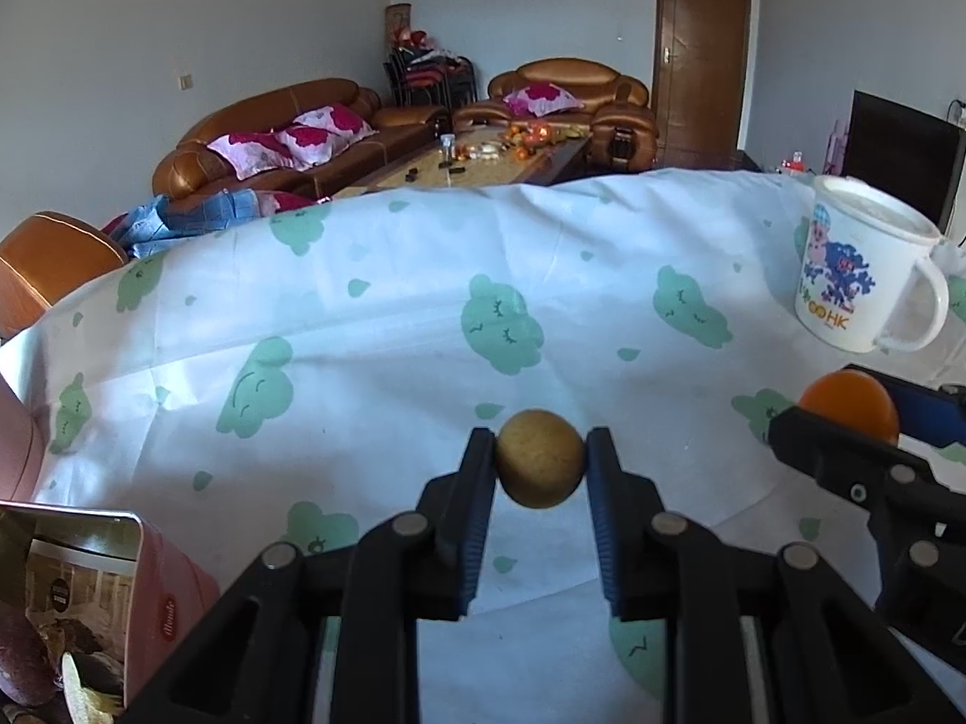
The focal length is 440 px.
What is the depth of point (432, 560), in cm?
7.2
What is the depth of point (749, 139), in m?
3.478
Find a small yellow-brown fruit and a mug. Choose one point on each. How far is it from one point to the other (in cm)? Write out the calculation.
Small yellow-brown fruit: pixel (540, 469), depth ~ 10.6 cm
Mug: pixel (861, 271), depth ~ 20.7 cm
Difference in the image plane ~ 20.4 cm
Depth difference = 20.7 - 10.6 = 10.1 cm
Distance = sqrt(difference in the image plane**2 + depth difference**2) = sqrt(20.4**2 + 10.1**2) = 22.8 cm
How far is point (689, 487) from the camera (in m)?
0.166
